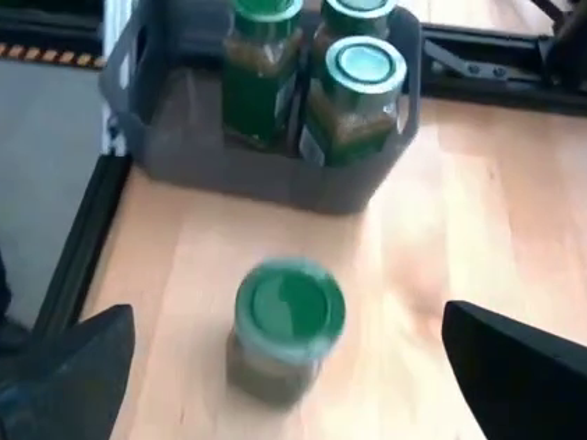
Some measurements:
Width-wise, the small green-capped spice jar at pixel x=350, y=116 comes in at 5.1 cm.
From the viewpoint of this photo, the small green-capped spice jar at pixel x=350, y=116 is 25.0 cm away.
